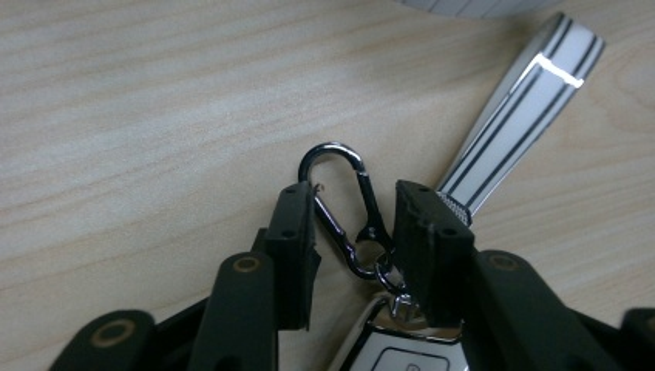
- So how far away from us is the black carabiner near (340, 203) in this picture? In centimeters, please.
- 11.2 centimeters
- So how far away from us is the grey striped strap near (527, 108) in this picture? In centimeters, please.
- 10.3 centimeters
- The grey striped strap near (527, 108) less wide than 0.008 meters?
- no
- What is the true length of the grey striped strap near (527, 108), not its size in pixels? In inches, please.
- 2.5 inches
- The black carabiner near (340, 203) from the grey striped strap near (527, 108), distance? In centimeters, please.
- 6.5 centimeters
